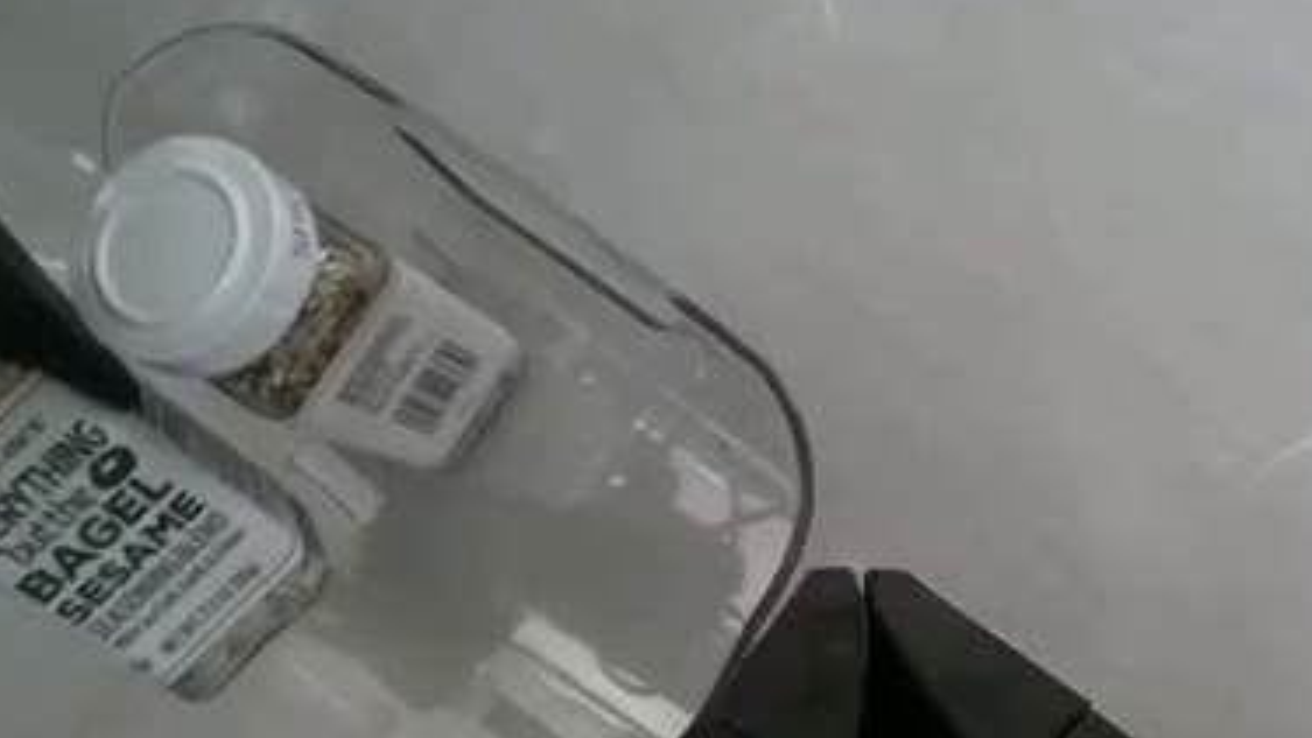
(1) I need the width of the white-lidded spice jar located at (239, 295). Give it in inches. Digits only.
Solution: 1.5
